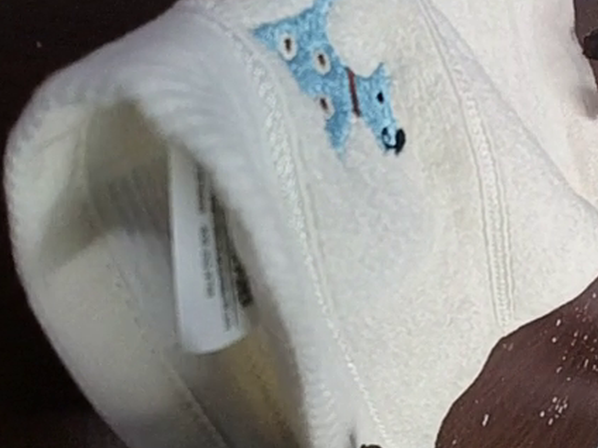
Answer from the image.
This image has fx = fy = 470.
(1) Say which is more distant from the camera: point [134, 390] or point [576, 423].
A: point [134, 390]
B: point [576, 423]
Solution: B
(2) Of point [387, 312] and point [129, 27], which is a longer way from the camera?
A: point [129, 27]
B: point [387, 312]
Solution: B
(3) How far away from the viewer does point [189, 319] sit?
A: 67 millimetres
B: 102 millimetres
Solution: A
